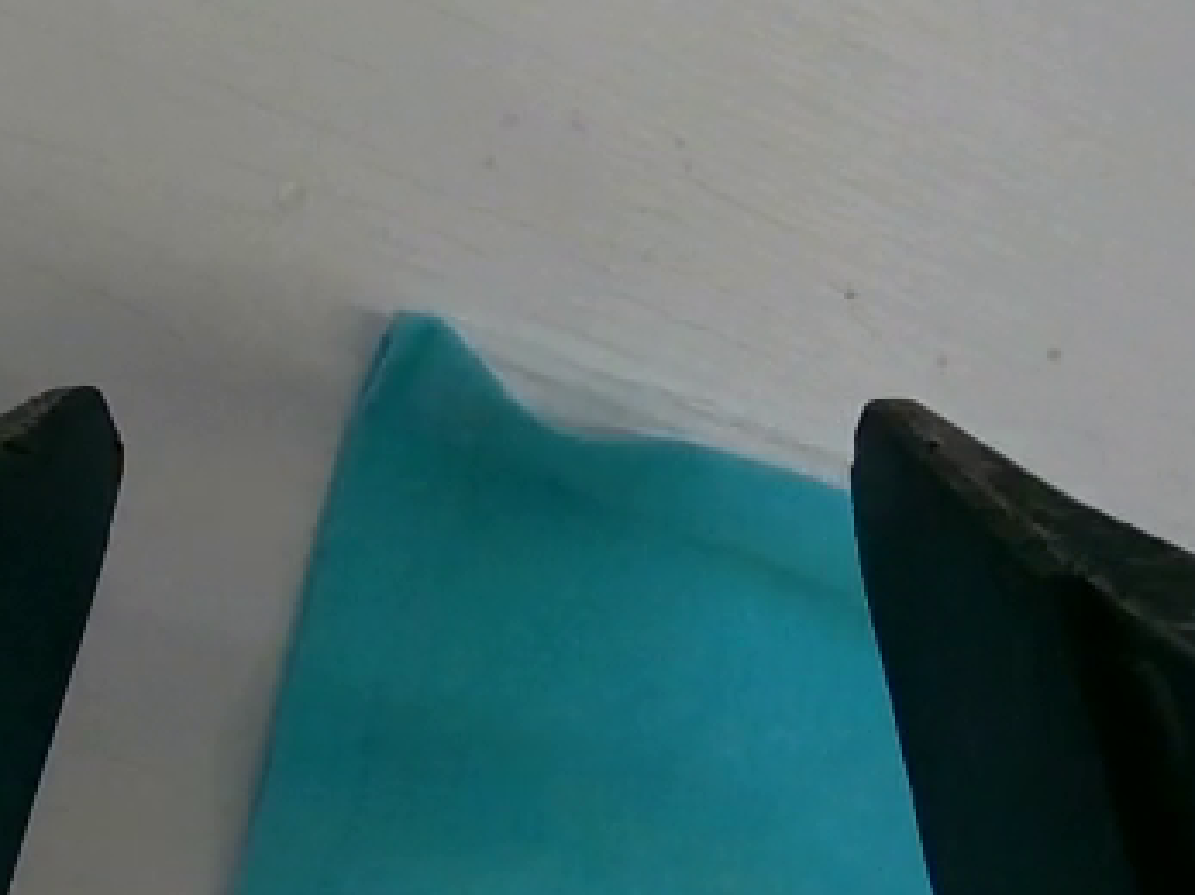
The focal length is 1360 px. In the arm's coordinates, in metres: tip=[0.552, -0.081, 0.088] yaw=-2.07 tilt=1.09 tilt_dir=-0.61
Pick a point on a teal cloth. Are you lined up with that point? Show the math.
Teal cloth: at (587, 831)
Going straight down, the gripper lands at: (409, 457)
Offset right in the picture ≈ 0.029 m
Offset up in the picture ≈ -0.057 m
Picture right, in the arm's axes = (cos(yaw), sin(yaw)) = (cos(-2.07), sin(-2.07)) = (-0.479, -0.878)
Picture up, in the arm's axes = (-sin(yaw), cos(yaw)) = (0.878, -0.479)
Move = offset right · picture right + offset up · picture up = 0.029 · (-0.479, -0.878) + (-0.057) · (0.878, -0.479) = (-0.064, 0.002) m
Goal = tip + move = (0.552, -0.081) + (-0.064, 0.002) = (0.488, -0.079) m
Distance to move = √((-0.064)² + 0.002²) = 0.064 m
Lined up (within 0.02 m)? 0.064 ≥ 0.02, so no
